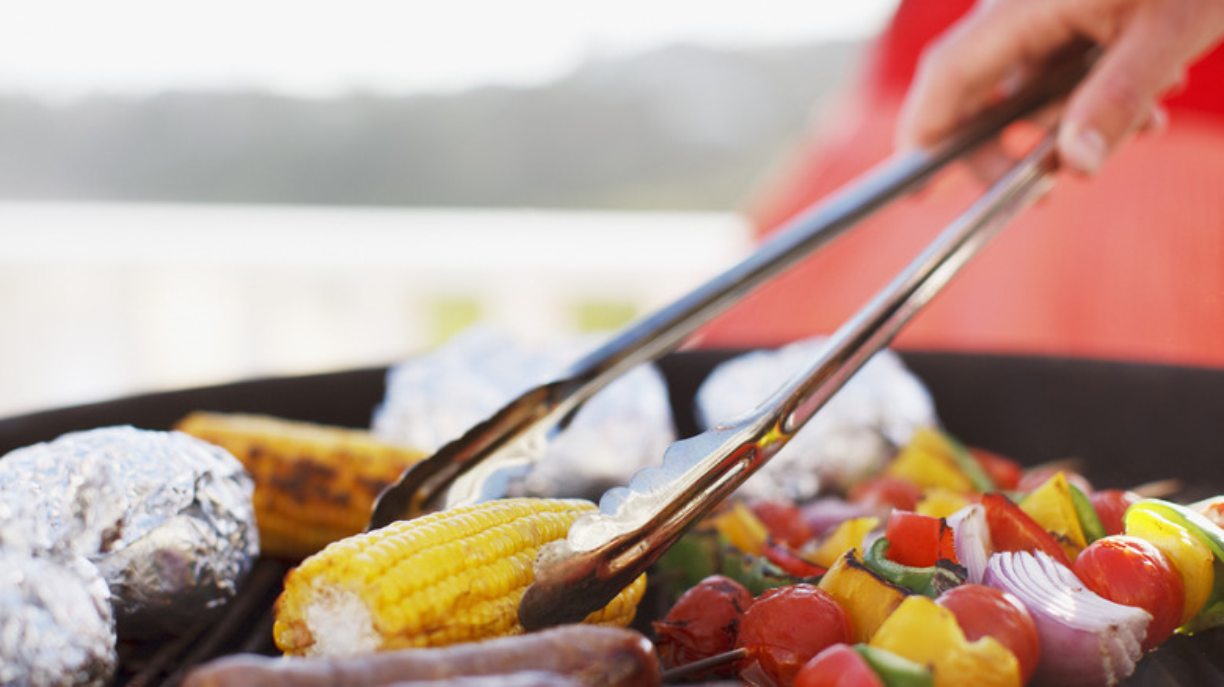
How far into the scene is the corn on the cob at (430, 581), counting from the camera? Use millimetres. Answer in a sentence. The camera is 420 millimetres from the corn on the cob at (430, 581).
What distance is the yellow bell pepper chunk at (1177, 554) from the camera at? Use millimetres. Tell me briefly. Maybe 457 millimetres.
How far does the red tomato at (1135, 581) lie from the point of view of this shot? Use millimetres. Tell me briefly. 443 millimetres.
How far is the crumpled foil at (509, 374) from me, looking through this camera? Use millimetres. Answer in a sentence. Its depth is about 695 millimetres.
